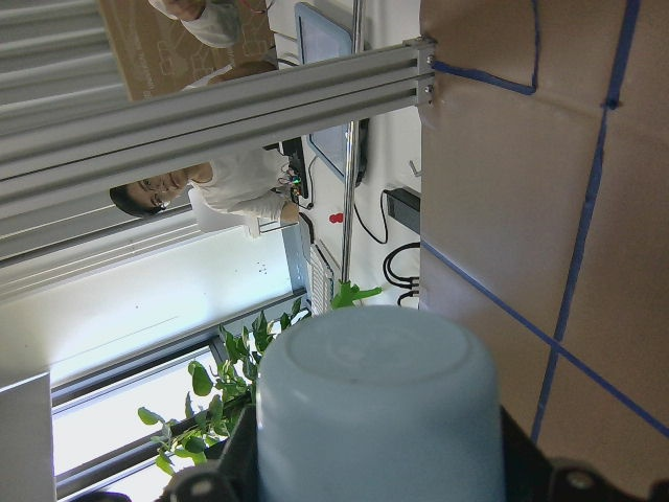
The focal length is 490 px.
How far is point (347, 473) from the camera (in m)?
0.094
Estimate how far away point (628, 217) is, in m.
0.386
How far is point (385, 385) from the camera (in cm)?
9.8
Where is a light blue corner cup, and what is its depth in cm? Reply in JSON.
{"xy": [379, 403], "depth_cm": 9.4}
